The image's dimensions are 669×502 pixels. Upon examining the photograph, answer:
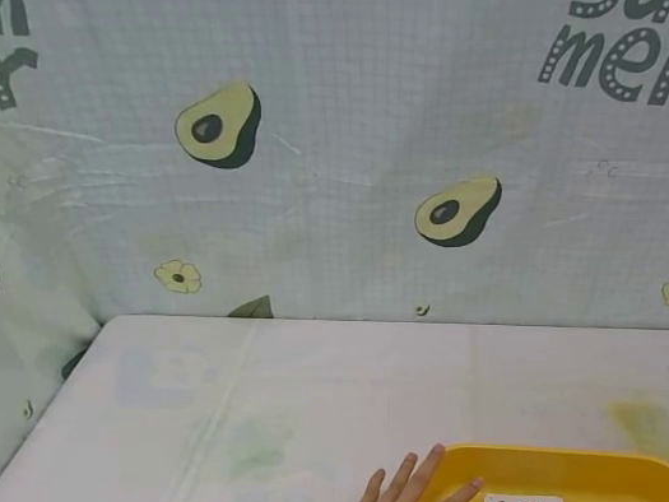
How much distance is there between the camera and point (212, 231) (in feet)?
2.400

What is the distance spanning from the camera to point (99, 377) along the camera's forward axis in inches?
28.09

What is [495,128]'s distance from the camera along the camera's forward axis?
606 mm

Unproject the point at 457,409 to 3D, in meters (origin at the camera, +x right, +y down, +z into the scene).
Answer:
(0.132, 0.190, 0.635)

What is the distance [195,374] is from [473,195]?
0.383 m

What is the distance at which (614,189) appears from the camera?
0.627 meters

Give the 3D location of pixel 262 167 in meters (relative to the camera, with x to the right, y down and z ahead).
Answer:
(-0.074, -0.095, 0.674)

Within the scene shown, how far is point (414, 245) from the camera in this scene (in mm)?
700

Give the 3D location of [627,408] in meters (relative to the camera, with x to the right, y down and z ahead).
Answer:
(0.314, 0.186, 0.608)

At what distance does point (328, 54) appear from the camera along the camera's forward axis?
1.940 ft

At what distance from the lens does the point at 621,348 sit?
0.692 m

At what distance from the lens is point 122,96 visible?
2.105ft

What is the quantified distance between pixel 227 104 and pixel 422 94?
0.631 ft

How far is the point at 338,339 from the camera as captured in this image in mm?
754

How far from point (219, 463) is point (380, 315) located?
283mm
